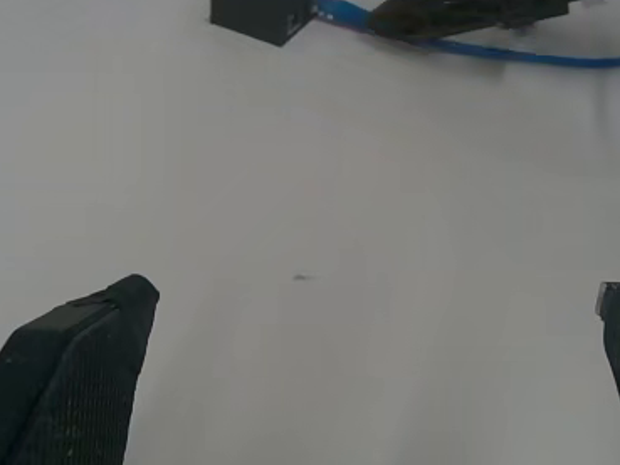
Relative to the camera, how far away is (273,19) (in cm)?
34.2

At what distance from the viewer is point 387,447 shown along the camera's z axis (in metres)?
0.195

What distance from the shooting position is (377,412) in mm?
202

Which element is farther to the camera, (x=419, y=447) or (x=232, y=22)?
(x=232, y=22)

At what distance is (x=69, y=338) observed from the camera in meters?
0.073

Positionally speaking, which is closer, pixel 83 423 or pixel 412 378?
pixel 83 423

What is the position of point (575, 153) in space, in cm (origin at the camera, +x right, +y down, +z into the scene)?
(12.6, -3.8, 31.4)

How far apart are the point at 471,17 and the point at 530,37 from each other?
0.071 metres

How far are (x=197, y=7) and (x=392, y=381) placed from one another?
249 millimetres

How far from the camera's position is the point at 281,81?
1.074ft

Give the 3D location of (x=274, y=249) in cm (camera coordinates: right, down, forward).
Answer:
(-1.3, 0.6, 24.4)

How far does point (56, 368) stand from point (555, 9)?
0.958 ft

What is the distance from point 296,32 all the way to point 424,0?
0.069 m

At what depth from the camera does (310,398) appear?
20.2 cm

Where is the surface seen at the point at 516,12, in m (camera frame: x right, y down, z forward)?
(0.097, -0.103, 0.310)

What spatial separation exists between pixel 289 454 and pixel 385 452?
0.028m

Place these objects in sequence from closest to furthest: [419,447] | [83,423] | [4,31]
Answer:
[83,423] → [419,447] → [4,31]

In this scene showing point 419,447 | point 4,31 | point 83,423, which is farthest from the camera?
point 4,31

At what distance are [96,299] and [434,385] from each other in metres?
0.147

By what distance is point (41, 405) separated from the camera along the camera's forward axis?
66 mm

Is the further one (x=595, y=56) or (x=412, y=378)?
(x=595, y=56)

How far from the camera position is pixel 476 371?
0.711ft

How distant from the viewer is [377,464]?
0.625ft
